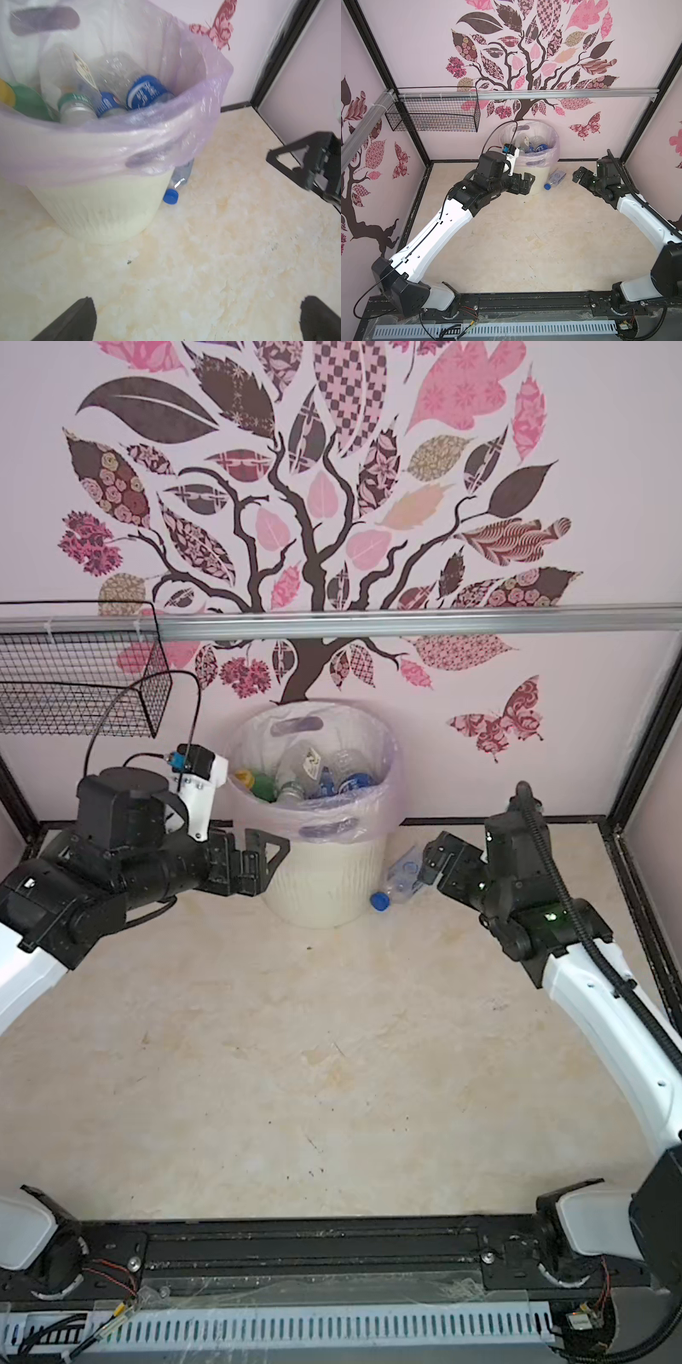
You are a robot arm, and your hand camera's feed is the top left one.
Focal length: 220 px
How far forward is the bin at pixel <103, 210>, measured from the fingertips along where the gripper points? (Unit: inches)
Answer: 7.2
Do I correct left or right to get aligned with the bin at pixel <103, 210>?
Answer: left
